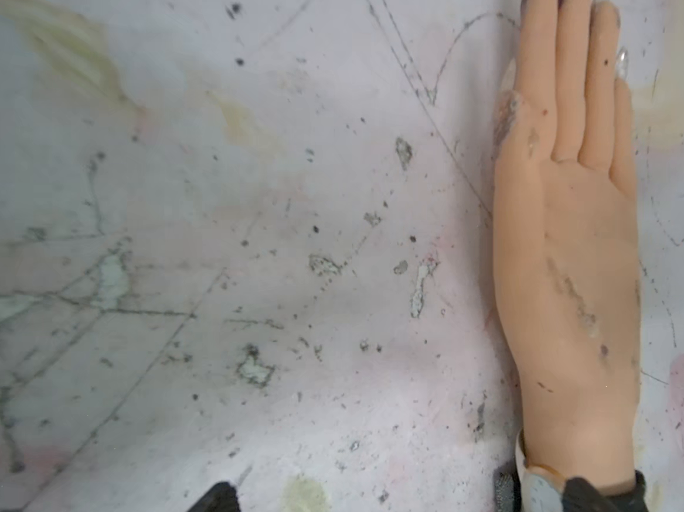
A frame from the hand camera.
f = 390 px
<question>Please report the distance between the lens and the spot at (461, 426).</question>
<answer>157 millimetres</answer>
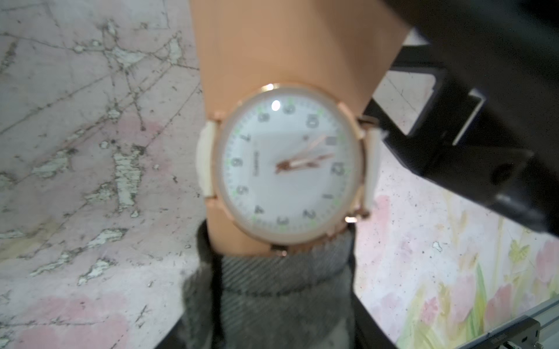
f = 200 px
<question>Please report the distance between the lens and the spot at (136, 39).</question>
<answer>109 millimetres</answer>
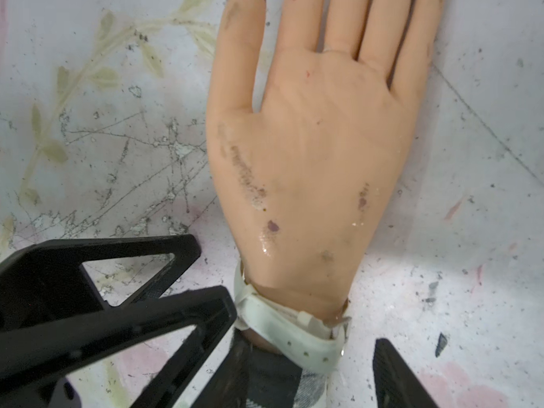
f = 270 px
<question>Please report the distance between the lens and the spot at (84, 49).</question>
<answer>205 millimetres</answer>
